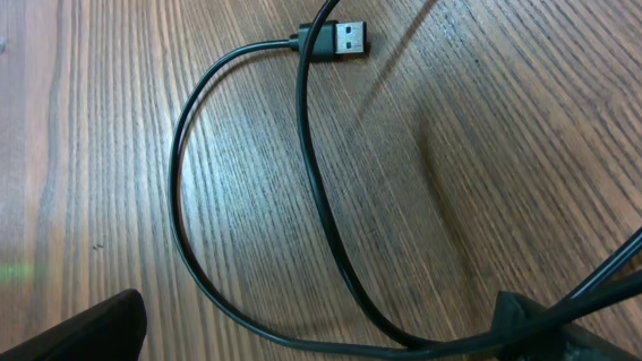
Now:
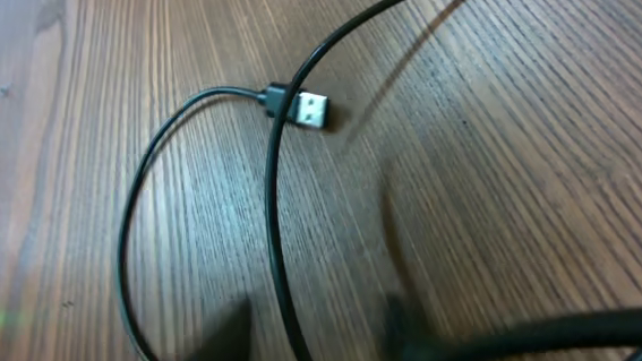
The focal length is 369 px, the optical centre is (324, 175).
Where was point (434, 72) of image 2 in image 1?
[447, 15]
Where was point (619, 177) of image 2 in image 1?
[616, 104]
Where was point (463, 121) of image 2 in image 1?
[475, 60]
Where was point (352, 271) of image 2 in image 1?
[374, 198]
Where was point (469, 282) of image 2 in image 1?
[481, 202]
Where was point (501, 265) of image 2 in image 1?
[509, 186]
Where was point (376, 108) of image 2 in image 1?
[392, 50]
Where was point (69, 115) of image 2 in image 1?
[76, 69]
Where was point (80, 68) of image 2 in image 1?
[82, 21]
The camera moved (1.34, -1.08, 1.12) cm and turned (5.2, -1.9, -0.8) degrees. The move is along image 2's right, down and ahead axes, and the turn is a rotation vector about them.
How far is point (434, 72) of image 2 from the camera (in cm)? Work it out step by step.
Same point in image 1: (447, 15)
Lens distortion: small
Corrected for the turn = (447, 15) rotated by (-5.2, 1.9, 0.8) degrees = (458, 54)
Disparity in x = 458 - 434 = 24 px
Pixels from centre = 458 - 324 = 134 px
Depth = (focal length * move right - pixels from centre * move ahead) / disparity = (369 * 1.34 - 134 * 1.12) / 24 = (494.46 - 150.08) / 24 = 344.38 / 24 = 14.3 cm
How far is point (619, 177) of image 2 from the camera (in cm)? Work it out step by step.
Same point in image 1: (616, 104)
Lens distortion: small
Corrected for the turn = (616, 104) rotated by (-5.2, 1.9, 0.8) degrees = (633, 141)
Disparity in y = 141 - 177 = -36 px
Pixels from centre = 141 - 175 = -34 px
Depth = (focal length * move down - pixels from centre * move ahead) / disparity = (369 * (-1.08) - (-34) * 1.12) / (-36) = (-398.52 - (-38.08)) / (-36) = -360.44 / (-36) = 10.0 cm
